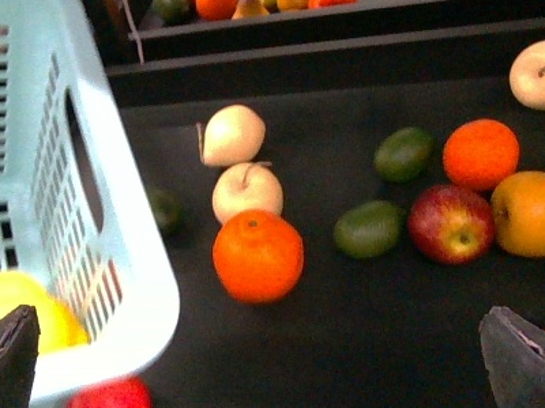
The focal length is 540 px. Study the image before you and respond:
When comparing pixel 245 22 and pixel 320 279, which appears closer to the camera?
pixel 320 279

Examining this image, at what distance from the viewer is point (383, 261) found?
621mm

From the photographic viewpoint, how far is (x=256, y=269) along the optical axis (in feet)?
1.822

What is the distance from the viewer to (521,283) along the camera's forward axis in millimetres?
578

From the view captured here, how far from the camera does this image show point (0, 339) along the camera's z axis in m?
0.082

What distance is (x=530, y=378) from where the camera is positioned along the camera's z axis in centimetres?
9.0

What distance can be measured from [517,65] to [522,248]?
30.0 cm

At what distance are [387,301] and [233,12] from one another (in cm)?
68.3

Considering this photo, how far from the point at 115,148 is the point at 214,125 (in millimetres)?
469

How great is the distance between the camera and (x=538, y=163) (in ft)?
2.281

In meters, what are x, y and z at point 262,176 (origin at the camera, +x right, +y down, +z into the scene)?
(-0.014, -0.034, 0.665)

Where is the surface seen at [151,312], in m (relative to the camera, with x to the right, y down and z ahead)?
(-0.054, 0.048, 0.238)

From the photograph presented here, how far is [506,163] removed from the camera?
0.628 m

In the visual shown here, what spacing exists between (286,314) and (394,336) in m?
0.112

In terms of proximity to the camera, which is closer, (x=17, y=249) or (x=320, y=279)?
(x=17, y=249)

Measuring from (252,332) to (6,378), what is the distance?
0.509 m

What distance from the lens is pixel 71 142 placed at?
352 millimetres

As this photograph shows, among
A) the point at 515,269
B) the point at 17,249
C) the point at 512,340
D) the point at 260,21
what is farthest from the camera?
the point at 260,21

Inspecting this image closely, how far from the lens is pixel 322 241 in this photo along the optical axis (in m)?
0.657

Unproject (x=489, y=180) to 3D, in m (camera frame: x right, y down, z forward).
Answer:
(0.238, -0.026, 0.628)

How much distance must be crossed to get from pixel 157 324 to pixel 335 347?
1.150 ft

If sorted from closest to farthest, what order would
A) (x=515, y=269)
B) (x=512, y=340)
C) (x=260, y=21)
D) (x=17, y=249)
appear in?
1. (x=512, y=340)
2. (x=17, y=249)
3. (x=515, y=269)
4. (x=260, y=21)

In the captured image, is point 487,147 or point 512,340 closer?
point 512,340
